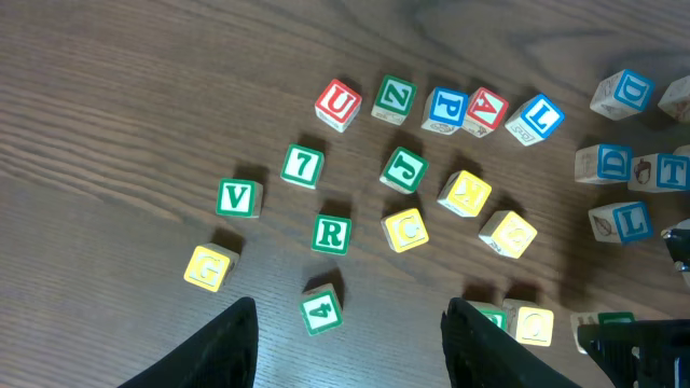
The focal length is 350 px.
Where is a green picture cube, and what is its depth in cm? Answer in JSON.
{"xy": [329, 238], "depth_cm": 28.9}
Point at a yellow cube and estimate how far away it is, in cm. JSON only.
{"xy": [403, 224], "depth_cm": 29.1}
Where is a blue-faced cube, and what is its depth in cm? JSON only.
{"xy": [533, 123], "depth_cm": 30.1}
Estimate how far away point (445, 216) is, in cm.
32.4
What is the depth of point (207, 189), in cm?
31.9
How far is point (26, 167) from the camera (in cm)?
31.4
